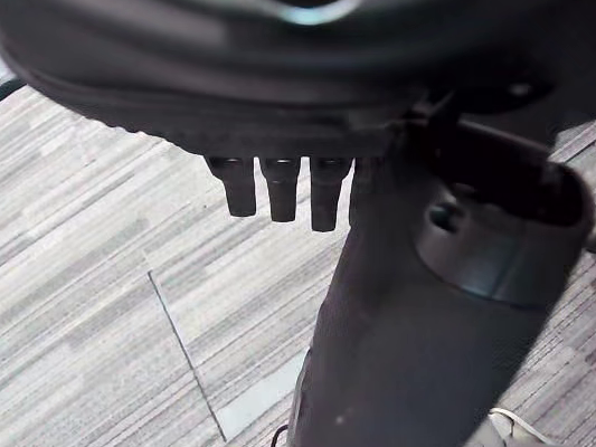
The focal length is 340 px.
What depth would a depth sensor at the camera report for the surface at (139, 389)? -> 54.6 centimeters
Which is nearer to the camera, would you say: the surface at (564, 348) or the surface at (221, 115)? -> The surface at (221, 115)
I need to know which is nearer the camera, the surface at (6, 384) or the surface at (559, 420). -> The surface at (559, 420)
